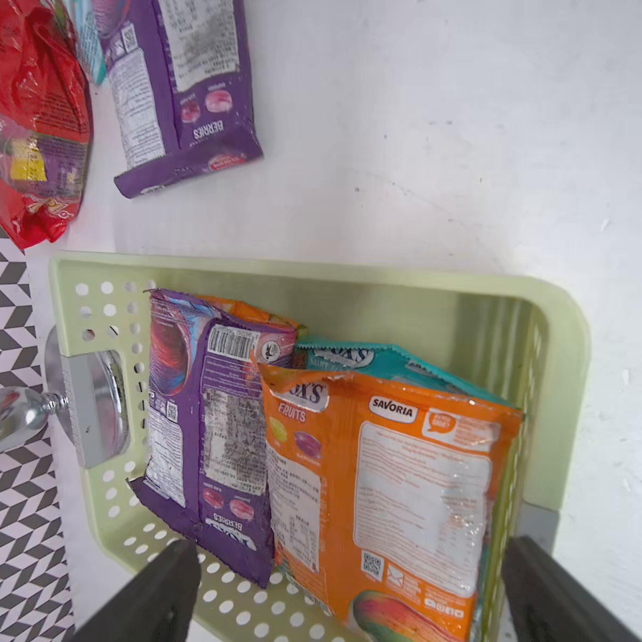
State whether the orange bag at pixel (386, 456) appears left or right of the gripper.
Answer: right
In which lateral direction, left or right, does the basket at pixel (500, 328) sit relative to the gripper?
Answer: right
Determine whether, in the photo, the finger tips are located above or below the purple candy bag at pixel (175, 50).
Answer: below
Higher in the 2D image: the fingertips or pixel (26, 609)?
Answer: the fingertips
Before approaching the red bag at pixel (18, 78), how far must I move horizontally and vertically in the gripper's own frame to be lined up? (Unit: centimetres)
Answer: left: 23.0 cm and up: 13.1 cm
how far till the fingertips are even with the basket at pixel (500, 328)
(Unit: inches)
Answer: roughly 4.0 in
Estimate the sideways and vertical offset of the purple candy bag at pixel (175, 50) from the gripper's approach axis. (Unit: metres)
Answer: left: 0.101 m and up: 0.142 m
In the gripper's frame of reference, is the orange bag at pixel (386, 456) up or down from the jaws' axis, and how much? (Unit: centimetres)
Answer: down: 2.2 cm
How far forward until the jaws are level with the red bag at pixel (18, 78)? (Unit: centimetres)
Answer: roughly 25.5 cm
